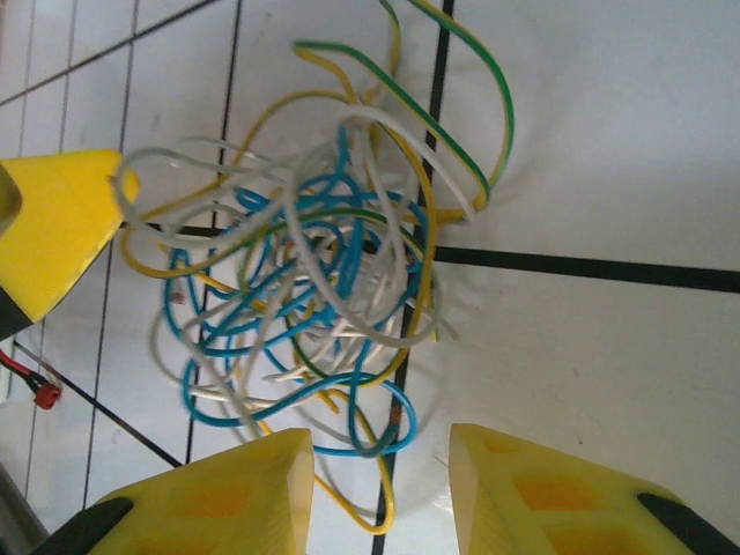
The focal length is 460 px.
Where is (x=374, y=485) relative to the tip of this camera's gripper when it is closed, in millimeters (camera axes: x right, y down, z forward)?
(-1, 22, 34)

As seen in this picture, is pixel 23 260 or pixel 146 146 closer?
pixel 23 260

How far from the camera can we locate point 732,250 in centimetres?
8.0

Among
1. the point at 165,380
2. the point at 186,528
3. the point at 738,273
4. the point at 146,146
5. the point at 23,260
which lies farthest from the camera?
the point at 146,146

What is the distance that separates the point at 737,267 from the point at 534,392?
1.75 inches

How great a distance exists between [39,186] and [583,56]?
159 millimetres

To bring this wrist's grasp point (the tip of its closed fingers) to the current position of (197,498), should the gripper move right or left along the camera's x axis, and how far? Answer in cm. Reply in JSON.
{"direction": "left", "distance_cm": 2.8}

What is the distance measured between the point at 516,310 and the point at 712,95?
0.180 ft

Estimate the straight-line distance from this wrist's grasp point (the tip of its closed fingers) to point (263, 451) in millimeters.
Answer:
25

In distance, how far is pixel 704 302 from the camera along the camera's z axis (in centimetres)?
8.2

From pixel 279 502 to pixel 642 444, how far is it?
6.9 centimetres

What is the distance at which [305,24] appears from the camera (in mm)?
156

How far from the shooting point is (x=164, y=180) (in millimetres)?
214

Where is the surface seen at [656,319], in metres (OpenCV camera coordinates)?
(0.055, 0.007, 0.087)

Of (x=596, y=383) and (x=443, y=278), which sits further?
(x=443, y=278)

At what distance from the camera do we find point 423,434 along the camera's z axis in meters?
0.118

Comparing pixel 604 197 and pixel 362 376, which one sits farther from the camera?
pixel 362 376

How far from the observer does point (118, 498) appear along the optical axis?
6.5 cm

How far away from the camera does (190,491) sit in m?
0.069

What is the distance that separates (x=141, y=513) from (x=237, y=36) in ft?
0.585

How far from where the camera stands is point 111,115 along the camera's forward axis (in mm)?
258

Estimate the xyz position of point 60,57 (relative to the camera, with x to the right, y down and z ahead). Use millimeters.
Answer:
(-218, -158, 318)

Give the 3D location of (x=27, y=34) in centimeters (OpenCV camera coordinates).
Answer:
(-28.3, -20.5, 37.5)

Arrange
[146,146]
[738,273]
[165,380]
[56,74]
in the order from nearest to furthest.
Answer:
[738,273] → [165,380] → [146,146] → [56,74]

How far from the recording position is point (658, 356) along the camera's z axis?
0.283 ft

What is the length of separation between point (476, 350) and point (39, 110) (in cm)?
39.0

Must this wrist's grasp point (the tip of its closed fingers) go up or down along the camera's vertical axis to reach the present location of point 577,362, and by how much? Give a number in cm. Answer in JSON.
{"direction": "up", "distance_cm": 1.8}
